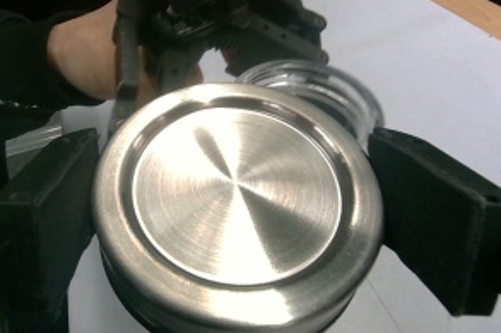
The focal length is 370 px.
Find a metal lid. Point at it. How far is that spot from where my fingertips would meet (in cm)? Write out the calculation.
Where the fingertips would meet: at (228, 151), depth ≈ 11.2 cm
Metal lid: at (238, 200), depth ≈ 7.9 cm
Ahead = object depth - fingertip depth = 7.9 - 11.2 = -3.3 cm
Right of the fingertips ≈ -0.1 cm
Down from the fingertips ≈ 0.9 cm
Distance = √(ahead² + right² + down²) = √((-3.3)² + (-0.1)² + 0.9²) = 3.4 cm
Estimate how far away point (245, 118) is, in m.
0.09
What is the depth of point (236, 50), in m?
0.20
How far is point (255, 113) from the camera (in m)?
0.09
